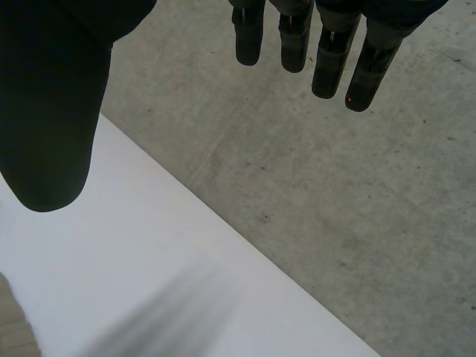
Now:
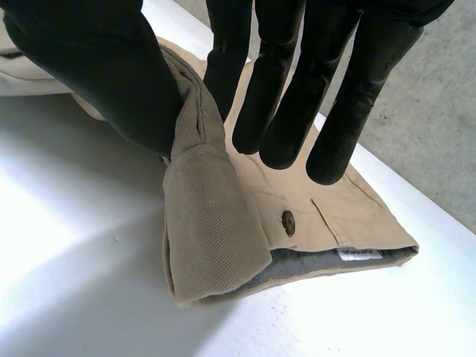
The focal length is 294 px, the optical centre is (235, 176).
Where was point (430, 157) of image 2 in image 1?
[304, 254]
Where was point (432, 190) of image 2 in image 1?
[309, 284]
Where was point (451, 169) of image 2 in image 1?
[322, 265]
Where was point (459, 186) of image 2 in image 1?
[329, 280]
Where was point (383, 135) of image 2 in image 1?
[265, 233]
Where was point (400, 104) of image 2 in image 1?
[277, 206]
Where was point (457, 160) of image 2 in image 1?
[325, 257]
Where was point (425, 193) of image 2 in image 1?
[303, 287]
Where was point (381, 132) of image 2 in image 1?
[264, 229]
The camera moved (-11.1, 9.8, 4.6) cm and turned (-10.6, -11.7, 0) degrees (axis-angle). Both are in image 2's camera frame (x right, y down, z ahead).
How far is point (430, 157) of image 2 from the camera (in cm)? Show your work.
In image 1: (304, 254)
Lens distortion: small
Without the rotation = (304, 254) rotated by (10.6, 11.7, 0) degrees = (368, 201)
Parallax in x = 368 - 430 = -62 px
Pixels from centre = 368 - 235 = 133 px
Depth = (focal length * move right - pixels from centre * move ahead) / parallax = (294 * (-11.1) - 133 * 4.6) / (-62) = (-3263.4 - 611.8) / (-62) = -3875.2 / (-62) = 62.5 cm
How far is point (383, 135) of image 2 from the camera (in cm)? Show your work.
In image 1: (265, 233)
Lens distortion: small
Without the rotation = (265, 233) rotated by (10.6, 11.7, 0) degrees = (327, 179)
Parallax in x = 327 - 383 = -56 px
Pixels from centre = 327 - 235 = 92 px
Depth = (focal length * move right - pixels from centre * move ahead) / parallax = (294 * (-11.1) - 92 * 4.6) / (-56) = (-3263.4 - 423.2) / (-56) = -3686.6 / (-56) = 65.8 cm
